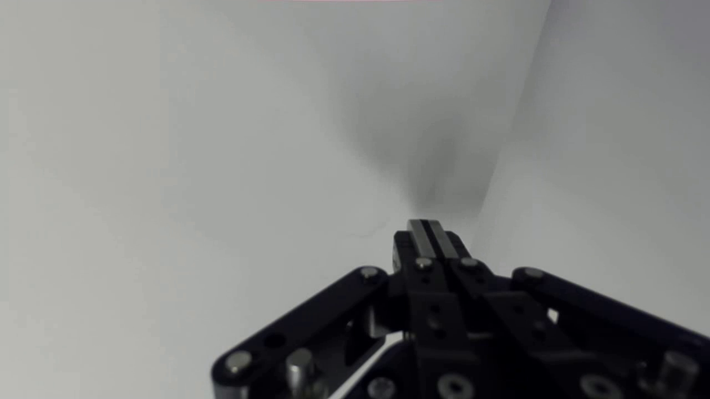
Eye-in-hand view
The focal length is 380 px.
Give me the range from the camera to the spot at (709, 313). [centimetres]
Depth: 46.9 centimetres.
